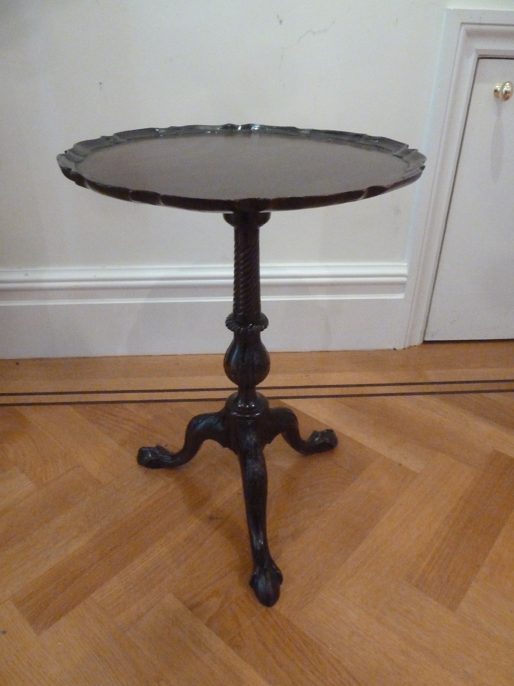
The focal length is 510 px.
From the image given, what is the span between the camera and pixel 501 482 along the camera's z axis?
115 cm

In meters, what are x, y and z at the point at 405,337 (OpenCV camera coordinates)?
(0.49, -0.02, 1.66)

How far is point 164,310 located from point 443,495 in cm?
93

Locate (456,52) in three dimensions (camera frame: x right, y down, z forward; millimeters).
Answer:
(501, -727, 1273)

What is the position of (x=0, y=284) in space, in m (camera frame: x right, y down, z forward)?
(-0.75, -0.17, 1.49)

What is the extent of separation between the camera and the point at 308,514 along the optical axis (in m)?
1.07

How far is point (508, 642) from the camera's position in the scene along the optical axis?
838 mm

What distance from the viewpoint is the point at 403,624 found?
862 millimetres

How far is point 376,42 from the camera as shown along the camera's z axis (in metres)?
1.26

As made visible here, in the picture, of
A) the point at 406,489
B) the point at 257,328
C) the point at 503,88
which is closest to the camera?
the point at 257,328

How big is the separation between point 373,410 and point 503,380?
0.45 m

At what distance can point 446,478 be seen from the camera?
117 cm

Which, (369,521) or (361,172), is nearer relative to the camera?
(361,172)

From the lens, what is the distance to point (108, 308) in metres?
1.54

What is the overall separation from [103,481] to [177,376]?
0.44 metres

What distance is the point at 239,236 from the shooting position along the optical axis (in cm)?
88

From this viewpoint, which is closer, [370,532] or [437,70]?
[370,532]

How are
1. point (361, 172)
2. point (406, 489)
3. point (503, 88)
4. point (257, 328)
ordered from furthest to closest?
1. point (503, 88)
2. point (406, 489)
3. point (257, 328)
4. point (361, 172)

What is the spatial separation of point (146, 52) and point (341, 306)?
0.87 metres

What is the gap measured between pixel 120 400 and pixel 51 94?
0.81 metres

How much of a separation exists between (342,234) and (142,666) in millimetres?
1161

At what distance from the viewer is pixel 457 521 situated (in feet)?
3.48

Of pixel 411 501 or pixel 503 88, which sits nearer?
pixel 411 501
